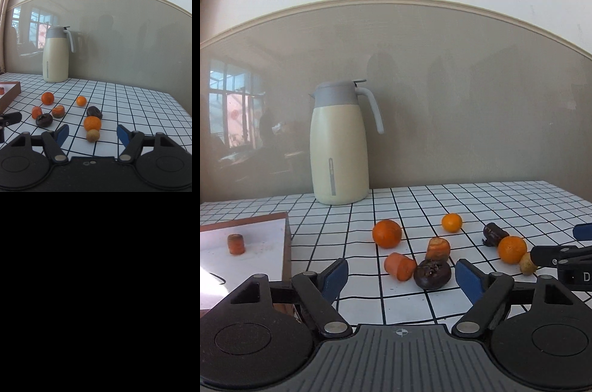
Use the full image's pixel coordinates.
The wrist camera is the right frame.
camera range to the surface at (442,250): 265 mm
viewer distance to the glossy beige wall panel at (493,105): 576 mm
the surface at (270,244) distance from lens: 310 mm
